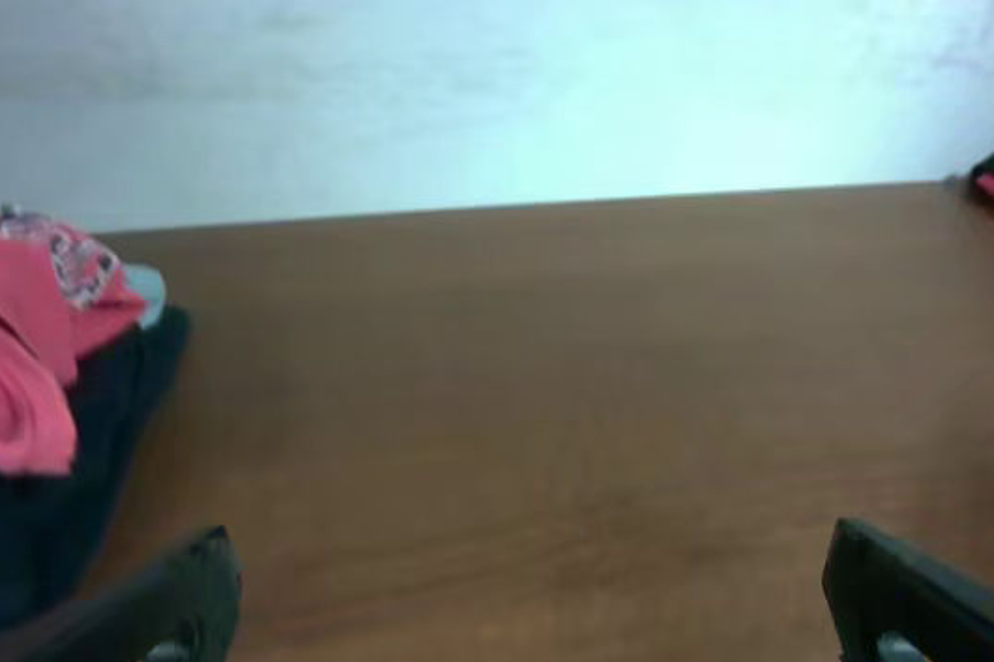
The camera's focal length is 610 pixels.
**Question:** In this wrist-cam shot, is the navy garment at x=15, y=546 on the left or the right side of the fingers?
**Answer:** left

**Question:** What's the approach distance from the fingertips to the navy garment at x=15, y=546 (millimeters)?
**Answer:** 108

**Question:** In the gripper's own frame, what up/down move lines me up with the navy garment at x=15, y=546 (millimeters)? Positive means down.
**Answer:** 108

